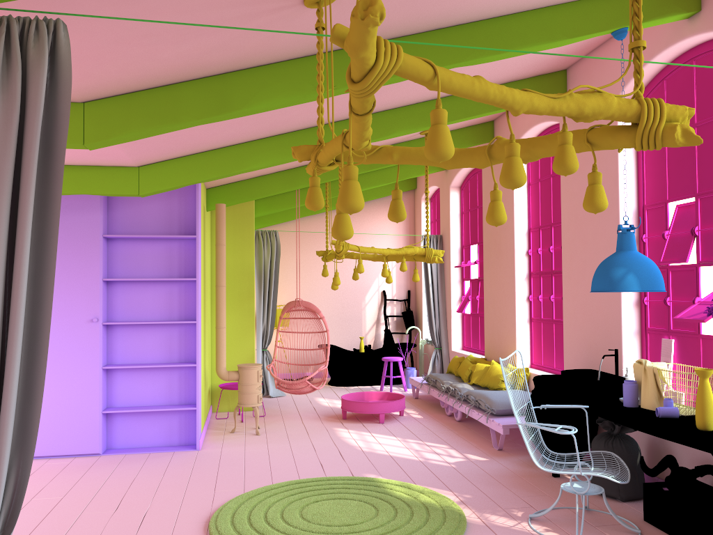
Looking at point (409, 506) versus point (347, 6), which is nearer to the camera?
point (347, 6)

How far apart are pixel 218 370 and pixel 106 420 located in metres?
1.36

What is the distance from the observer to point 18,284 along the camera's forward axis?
220 centimetres

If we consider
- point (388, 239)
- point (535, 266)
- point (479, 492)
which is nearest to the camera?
point (479, 492)

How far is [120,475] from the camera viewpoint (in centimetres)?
583

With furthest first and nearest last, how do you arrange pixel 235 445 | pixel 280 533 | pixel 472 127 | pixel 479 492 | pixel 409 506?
pixel 472 127
pixel 235 445
pixel 479 492
pixel 409 506
pixel 280 533

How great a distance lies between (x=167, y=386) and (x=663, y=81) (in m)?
5.86

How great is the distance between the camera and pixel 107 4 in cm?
285

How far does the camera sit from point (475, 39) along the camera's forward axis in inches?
174

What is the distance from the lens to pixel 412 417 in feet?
27.6

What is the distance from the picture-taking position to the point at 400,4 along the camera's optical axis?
3.76m

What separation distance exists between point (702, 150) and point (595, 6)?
1.50 m

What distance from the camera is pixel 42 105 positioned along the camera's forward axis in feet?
7.40

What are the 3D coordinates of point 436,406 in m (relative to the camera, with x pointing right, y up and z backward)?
(1.20, -1.97, -9.22)

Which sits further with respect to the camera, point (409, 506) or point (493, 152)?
point (409, 506)

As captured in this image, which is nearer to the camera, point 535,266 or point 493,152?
point 493,152

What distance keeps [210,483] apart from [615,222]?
4469 mm

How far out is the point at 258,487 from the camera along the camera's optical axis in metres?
5.44

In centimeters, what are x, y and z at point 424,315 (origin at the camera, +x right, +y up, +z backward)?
(136, -83, -1236)

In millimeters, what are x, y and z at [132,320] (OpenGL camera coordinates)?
(-2490, -505, -6869)

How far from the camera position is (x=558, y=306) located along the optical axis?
738 cm

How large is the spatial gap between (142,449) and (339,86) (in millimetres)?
4642

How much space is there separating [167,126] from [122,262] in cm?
326
